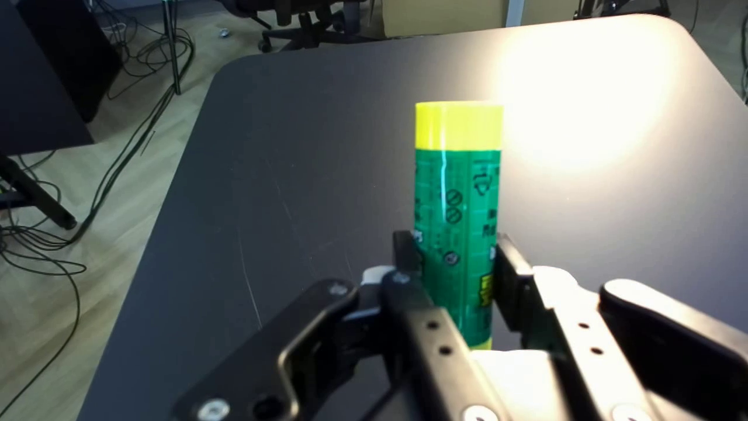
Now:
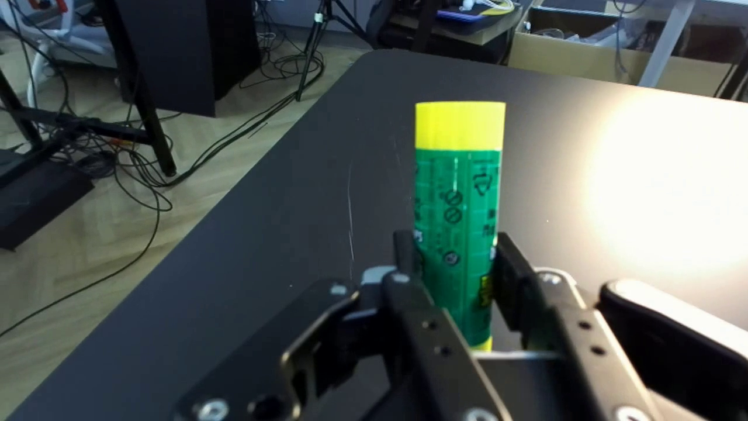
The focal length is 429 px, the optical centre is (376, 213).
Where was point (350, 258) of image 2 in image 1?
hidden
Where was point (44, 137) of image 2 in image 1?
out of view
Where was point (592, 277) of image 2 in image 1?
hidden
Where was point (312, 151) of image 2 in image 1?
[194, 232]
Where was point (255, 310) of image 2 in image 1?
out of view
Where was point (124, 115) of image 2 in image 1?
out of view
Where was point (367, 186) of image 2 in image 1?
[264, 259]
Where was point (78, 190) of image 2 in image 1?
out of view
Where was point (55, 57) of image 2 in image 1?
out of view
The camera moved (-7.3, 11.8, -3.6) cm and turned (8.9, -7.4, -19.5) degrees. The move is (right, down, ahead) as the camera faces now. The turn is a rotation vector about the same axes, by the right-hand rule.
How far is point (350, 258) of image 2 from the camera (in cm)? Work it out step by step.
Match in image 1: hidden, so can't triangulate
Estimated depth ≈ 41.7 cm
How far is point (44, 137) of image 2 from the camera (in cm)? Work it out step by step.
Match in image 1: out of view, so can't triangulate
Estimated depth ≈ 180.0 cm
